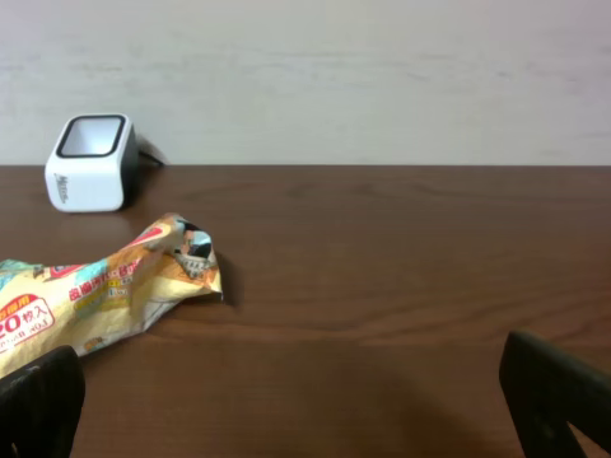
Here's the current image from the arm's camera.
Q: So how far away from us is the spot at (344, 290) in this picture? Report lengths in centimeters. Just the number.
A: 37.0
Q: How far from the camera would you say the spot at (187, 78) is? Report lengths in centimeters. Just the number.
A: 53.6
Q: If I'm looking through this camera, how far away is the spot at (405, 265)? Report lengths in centimeters. Just the number.
A: 40.3
Q: Tell me the distance from the viewpoint to the spot at (539, 379). Report lengths in centimeters. Just the number.
A: 8.3
Q: Can you tell how far the spot at (261, 134) is from the camera? Report lengths in centimeters. Just the number.
A: 58.2
Q: Which is at a greater distance from the camera, the spot at (171, 345) or the spot at (161, 118)?
A: spot at (161, 118)
Q: Calculate the distance from the spot at (261, 134) to the spot at (405, 265). Report lengths in centimeters. Just the number.
A: 29.3
